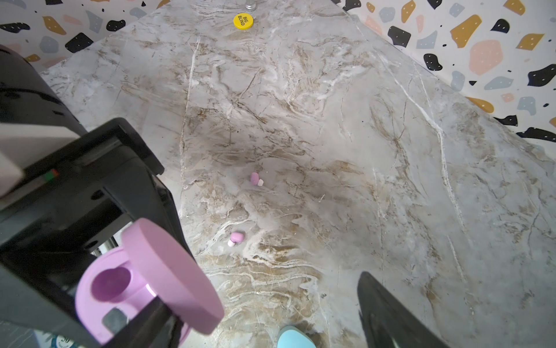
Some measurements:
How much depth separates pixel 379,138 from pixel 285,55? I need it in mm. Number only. 68
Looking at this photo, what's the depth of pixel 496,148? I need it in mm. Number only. 394
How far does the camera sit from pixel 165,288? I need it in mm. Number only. 74
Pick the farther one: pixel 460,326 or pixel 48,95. pixel 460,326
